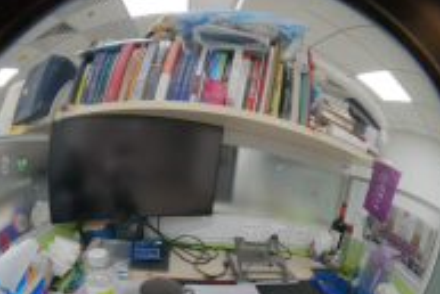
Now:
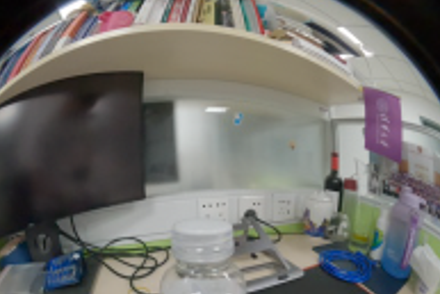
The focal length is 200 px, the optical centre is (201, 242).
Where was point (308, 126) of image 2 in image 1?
[330, 179]
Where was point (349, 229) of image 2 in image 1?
[341, 261]
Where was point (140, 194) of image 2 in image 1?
[208, 211]
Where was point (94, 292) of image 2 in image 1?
[170, 268]
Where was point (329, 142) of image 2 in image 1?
[344, 193]
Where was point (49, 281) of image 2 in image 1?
[135, 255]
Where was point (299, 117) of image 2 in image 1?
[325, 171]
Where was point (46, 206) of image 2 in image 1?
[147, 207]
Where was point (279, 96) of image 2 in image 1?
[313, 155]
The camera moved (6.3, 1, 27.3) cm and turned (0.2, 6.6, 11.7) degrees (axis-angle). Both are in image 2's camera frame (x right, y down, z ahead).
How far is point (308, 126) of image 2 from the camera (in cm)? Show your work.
Match in image 1: (330, 179)
Lens distortion: too large to triangulate
Depth ~ 52.4 cm
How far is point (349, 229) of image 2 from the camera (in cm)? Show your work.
Match in image 1: (341, 261)
Lens distortion: too large to triangulate
Depth ~ 48.1 cm
